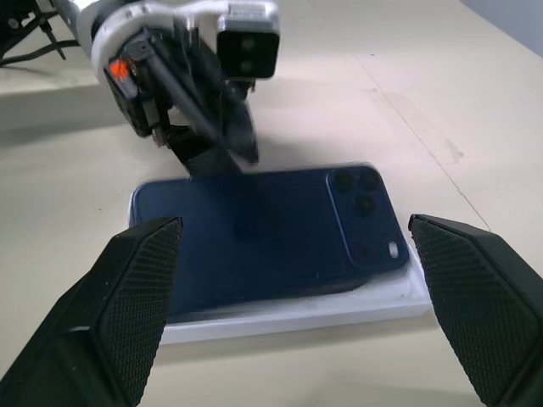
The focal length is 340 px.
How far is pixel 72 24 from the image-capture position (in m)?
0.217

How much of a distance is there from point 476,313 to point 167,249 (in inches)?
2.88

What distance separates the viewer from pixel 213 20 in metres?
0.208

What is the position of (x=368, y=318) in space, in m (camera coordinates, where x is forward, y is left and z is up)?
(0.201, -0.062, -0.069)

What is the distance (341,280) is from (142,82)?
0.160m

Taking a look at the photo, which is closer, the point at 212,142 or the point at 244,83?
the point at 212,142

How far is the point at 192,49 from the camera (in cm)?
17.3

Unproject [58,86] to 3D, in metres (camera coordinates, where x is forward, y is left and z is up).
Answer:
(0.311, 0.196, 0.110)

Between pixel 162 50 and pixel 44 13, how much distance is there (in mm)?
161

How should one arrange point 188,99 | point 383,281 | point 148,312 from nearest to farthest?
1. point 148,312
2. point 188,99
3. point 383,281

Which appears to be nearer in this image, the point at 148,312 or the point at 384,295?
the point at 148,312

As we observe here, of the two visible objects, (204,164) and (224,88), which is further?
(204,164)

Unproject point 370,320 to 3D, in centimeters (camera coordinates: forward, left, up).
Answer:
(20.2, -6.3, -7.1)

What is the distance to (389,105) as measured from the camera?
366 millimetres

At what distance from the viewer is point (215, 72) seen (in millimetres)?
165

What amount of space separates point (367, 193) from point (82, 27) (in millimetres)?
218

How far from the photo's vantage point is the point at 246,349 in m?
0.181

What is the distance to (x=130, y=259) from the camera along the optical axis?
68 millimetres

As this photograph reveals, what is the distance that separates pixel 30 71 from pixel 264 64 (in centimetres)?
24.9

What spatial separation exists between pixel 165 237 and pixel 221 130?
0.082m

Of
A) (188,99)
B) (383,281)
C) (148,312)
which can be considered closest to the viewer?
(148,312)

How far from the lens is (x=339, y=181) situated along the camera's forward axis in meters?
0.235

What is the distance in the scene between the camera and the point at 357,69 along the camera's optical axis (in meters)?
0.406
